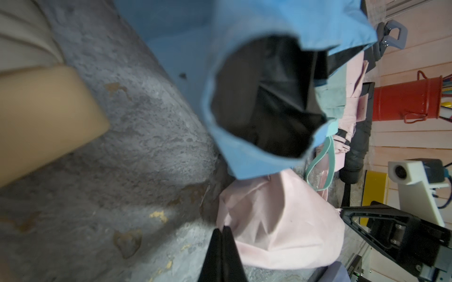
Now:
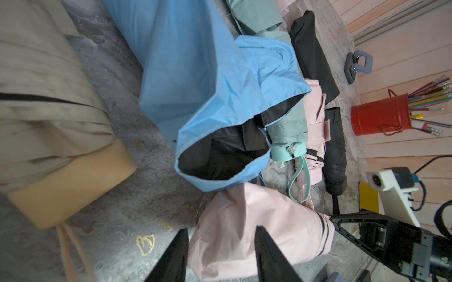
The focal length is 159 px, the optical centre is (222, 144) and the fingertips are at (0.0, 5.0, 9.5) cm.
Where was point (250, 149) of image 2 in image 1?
[311, 109]
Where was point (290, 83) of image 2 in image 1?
[351, 25]
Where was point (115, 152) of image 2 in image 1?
[57, 82]
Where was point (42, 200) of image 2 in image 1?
out of view
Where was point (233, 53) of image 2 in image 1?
out of view
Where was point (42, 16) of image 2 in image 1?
out of view
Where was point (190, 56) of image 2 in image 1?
out of view
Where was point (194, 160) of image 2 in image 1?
[236, 108]
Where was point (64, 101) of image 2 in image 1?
out of view
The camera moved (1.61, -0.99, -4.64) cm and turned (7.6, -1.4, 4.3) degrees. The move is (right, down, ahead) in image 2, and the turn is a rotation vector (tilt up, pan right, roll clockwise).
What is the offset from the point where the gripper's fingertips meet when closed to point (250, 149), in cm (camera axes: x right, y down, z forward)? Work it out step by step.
Same point in image 1: (311, 109)
Lens distortion: small
With the camera's turn undone = (311, 109) rotated by (-7.6, 1.4, -4.3) degrees = (312, 124)
Disparity in x = 312 − 250 = 62 px
Pixels from centre = 312 − 222 = 90 px
Depth = (focal length × move right − pixels from centre × move ahead) ÷ disparity = (159 × 1.61 − 90 × (-4.64)) ÷ 62 = (255.99 − (-417.6)) ÷ 62 = 673.59 ÷ 62 = 10.9 cm
Right of the camera = (x − centre x) × depth ÷ focal length = (250 − 222) × 10.9 ÷ 159 = 1.9 cm
Down from the camera = (y − centre y) × depth ÷ focal length = (149 − 144) × 10.9 ÷ 159 = 0.3 cm
From the fingertips = (right, down, depth) − fingertips = (1.9, 0.3, 10.9) − (0.0, 5.0, 9.5) = (1.9, -4.7, 1.4) cm
Is that point where the fingertips would close? no
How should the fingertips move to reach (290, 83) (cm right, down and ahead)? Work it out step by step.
Same point in image 1: (351, 25)
Lens distortion: small
With the camera's turn undone = (351, 25) rotated by (-7.6, 1.4, -4.3) degrees = (338, 45)
Disparity in x = 338 − 290 = 48 px
Pixels from centre = 338 − 222 = 116 px
Depth = (focal length × move right − pixels from centre × move ahead) ÷ disparity = (159 × 1.61 − 116 × (-4.64)) ÷ 48 = (255.99 − (-538.24)) ÷ 48 = 794.23 ÷ 48 = 16.5 cm
Right of the camera ≈ 7.2 cm
Down from the camera ≈ -5.9 cm
From the fingertips = (right, down, depth) − fingertips = (7.2, -5.9, 16.5) − (0.0, 5.0, 9.5) = (7.2, -10.9, 7.0) cm
Is that point where the fingertips would close? no
